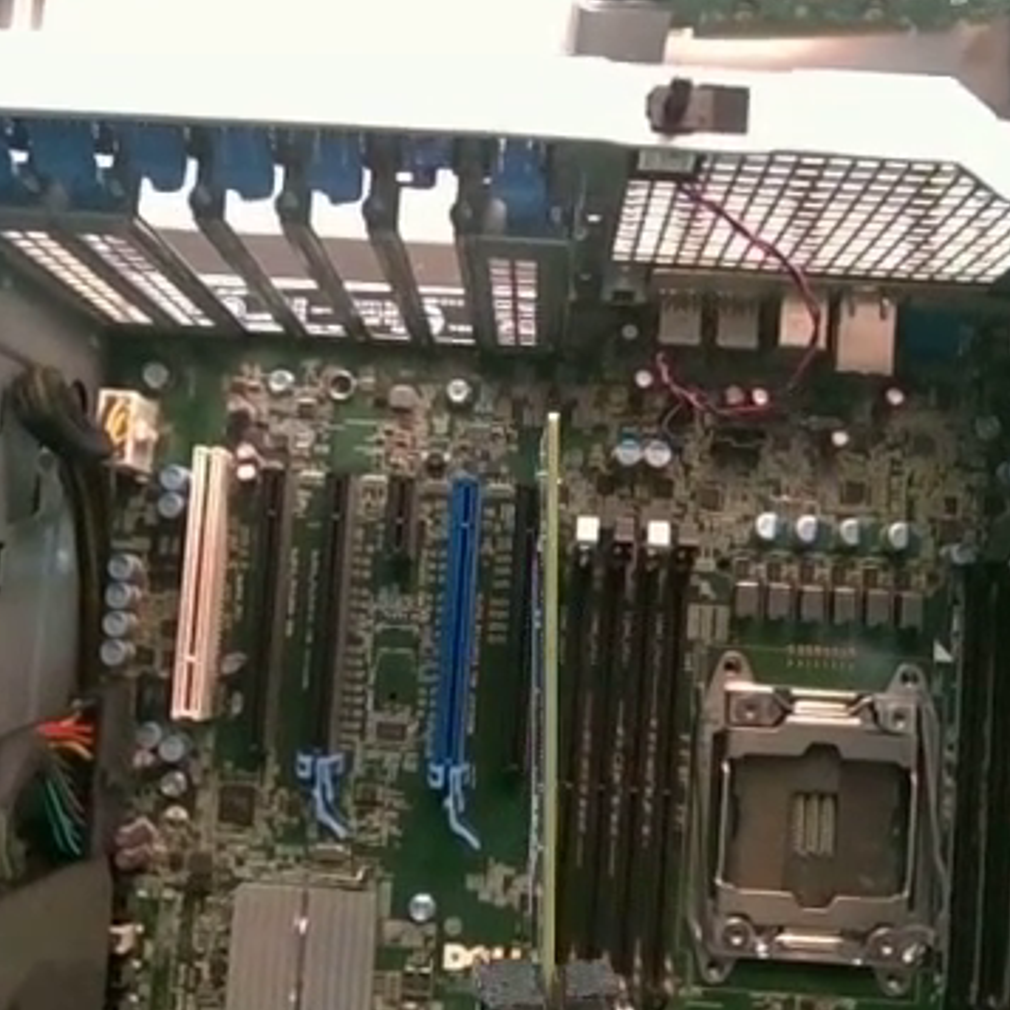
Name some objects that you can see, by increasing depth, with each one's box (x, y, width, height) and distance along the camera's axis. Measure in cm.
1. blue plastic part: [492, 141, 60, 94], 24.4 cm
2. blue plastic part: [204, 127, 73, 74], 24.6 cm
3. blue plastic part: [308, 133, 60, 74], 24.8 cm
4. blue plastic part: [116, 124, 74, 68], 24.9 cm
5. blue plastic part: [25, 119, 99, 93], 25.1 cm
6. blue plastic part: [402, 136, 51, 54], 25.1 cm
7. blue plastic part: [297, 753, 54, 87], 34.1 cm
8. blue plastic part: [424, 475, 60, 374], 34.4 cm
9. blue plastic part: [897, 306, 76, 56], 35.2 cm

